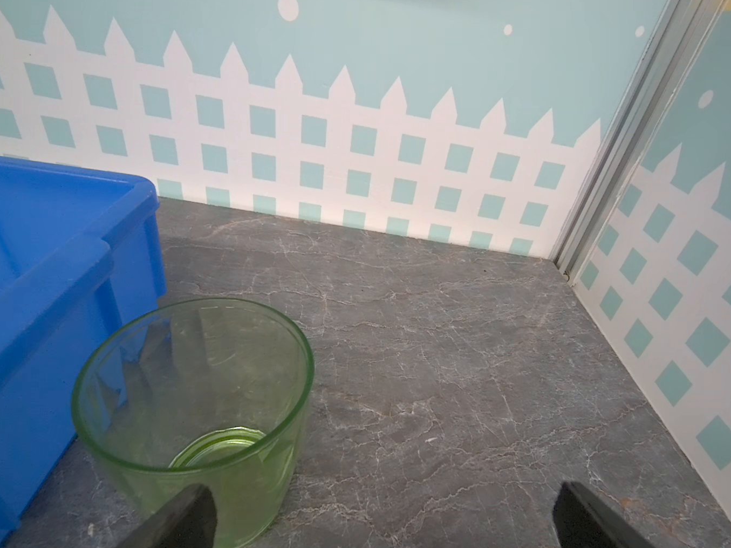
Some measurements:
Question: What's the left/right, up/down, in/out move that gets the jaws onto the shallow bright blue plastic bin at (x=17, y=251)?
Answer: 25.3 cm left, 0.4 cm up, 18.2 cm forward.

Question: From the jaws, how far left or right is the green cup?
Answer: 10.4 cm left.

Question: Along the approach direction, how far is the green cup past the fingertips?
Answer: 6.6 cm.

